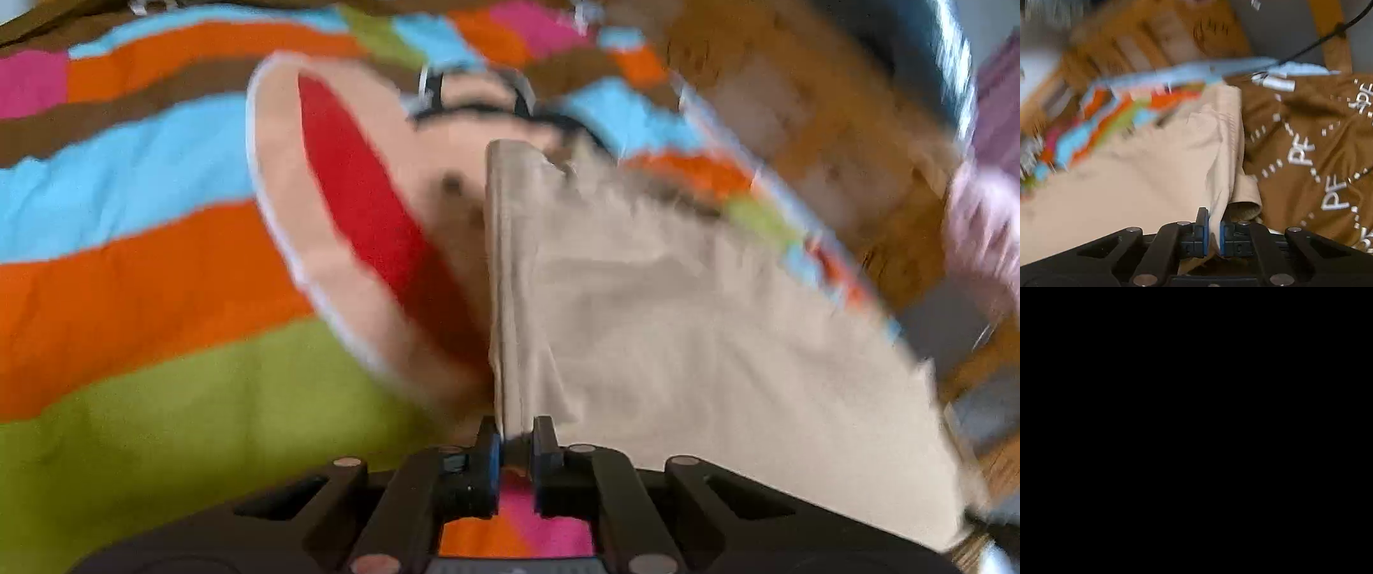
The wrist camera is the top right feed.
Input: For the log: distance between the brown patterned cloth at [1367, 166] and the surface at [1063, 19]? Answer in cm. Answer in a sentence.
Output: The distance of the brown patterned cloth at [1367, 166] from the surface at [1063, 19] is about 82.2 centimeters.
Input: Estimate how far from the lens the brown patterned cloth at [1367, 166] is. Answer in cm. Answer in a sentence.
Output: Relative to the camera, the brown patterned cloth at [1367, 166] sits at a depth of 15.7 centimeters.
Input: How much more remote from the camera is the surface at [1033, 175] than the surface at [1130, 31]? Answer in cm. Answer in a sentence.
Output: The depth gap between the surface at [1130, 31] and the farther surface at [1033, 175] is 12.1 centimeters.
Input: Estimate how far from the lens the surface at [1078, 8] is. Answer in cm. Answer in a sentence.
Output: The z-distance from the camera to the surface at [1078, 8] is 51.6 centimeters.
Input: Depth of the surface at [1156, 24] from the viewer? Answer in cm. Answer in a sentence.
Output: From the lens, the surface at [1156, 24] is about 52.2 centimeters away.
